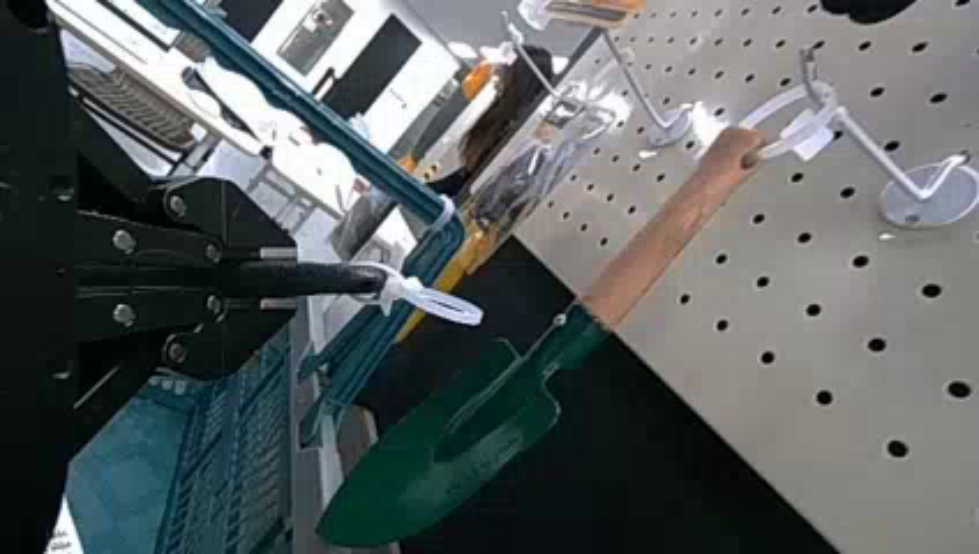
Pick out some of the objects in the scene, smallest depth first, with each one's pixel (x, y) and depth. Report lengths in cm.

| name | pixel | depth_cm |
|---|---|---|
| white zip tie | [825, 116] | 17.9 |
| metal pegboard hook | [938, 195] | 21.0 |
| white pegboard | [834, 347] | 21.1 |
| metal pegboard hook | [673, 128] | 36.4 |

